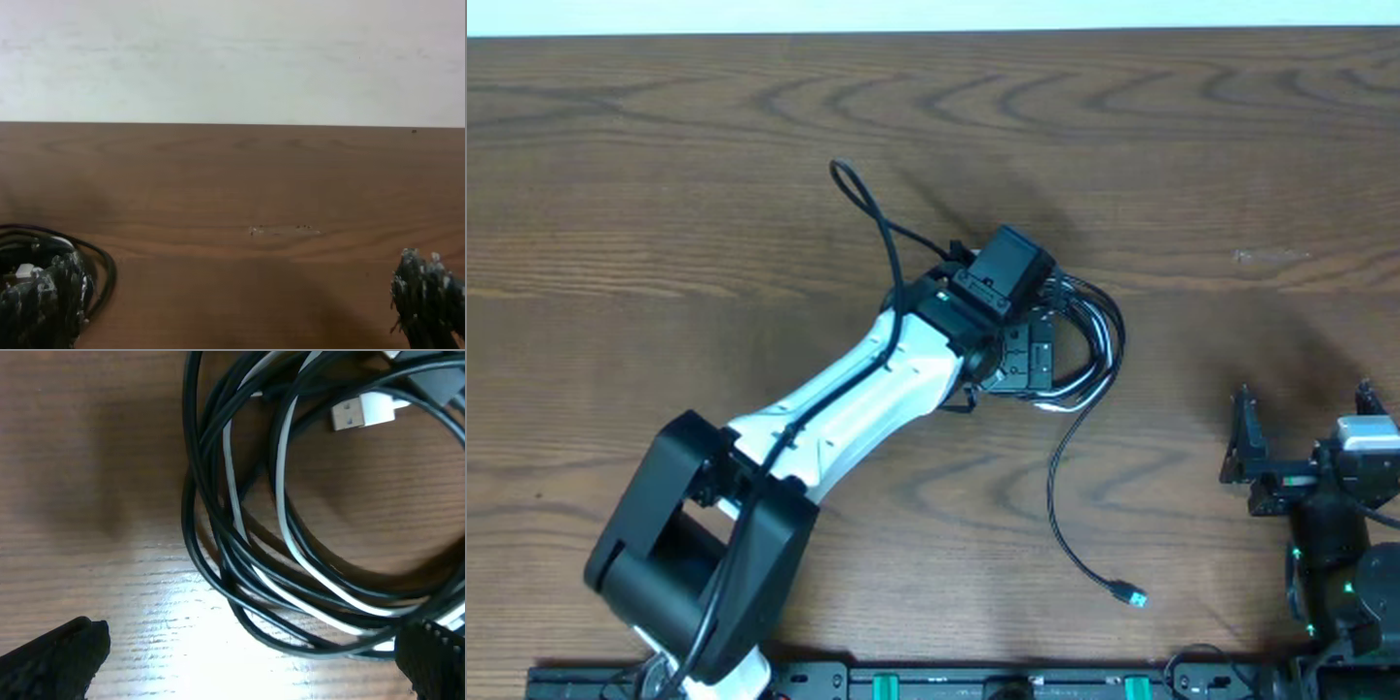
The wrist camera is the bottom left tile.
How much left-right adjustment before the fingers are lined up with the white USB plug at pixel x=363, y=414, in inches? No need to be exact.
Right: 2 in.
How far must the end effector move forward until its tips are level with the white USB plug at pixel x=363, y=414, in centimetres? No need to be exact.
7 cm.
